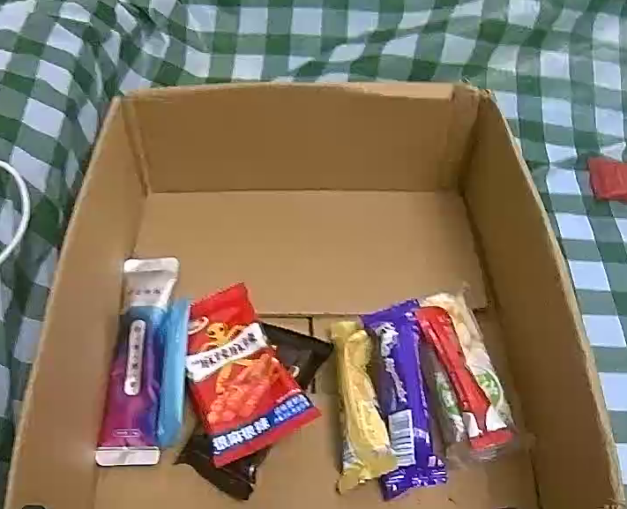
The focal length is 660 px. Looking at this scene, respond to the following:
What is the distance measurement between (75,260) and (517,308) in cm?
27.6

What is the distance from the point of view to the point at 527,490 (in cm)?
35.4

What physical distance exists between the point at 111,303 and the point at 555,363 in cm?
28.6

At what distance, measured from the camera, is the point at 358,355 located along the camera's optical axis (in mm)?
401

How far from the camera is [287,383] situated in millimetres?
372

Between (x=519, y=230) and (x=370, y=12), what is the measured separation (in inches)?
15.06

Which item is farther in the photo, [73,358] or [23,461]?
[73,358]

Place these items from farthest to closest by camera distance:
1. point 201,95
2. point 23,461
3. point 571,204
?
point 571,204
point 201,95
point 23,461

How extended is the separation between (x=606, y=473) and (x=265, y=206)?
1.114ft

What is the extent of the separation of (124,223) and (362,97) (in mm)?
197

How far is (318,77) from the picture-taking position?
647 mm

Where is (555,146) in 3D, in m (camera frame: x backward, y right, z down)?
(-0.625, 0.242, -0.113)

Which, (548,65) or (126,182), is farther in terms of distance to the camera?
(548,65)

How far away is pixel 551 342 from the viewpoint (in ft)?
1.15

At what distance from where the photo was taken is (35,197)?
439 mm

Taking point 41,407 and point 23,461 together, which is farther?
point 41,407

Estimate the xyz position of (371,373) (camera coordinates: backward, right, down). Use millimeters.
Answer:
(-393, 36, 72)

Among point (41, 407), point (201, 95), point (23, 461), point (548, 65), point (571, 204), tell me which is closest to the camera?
point (23, 461)

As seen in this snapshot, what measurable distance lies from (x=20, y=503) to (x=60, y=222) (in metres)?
0.25

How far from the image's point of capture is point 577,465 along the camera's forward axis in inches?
11.87

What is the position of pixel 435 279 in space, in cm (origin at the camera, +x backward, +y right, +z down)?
(-47.3, 8.8, 1.7)

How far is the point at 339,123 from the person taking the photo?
0.49 m

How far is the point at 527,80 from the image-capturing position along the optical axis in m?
0.66
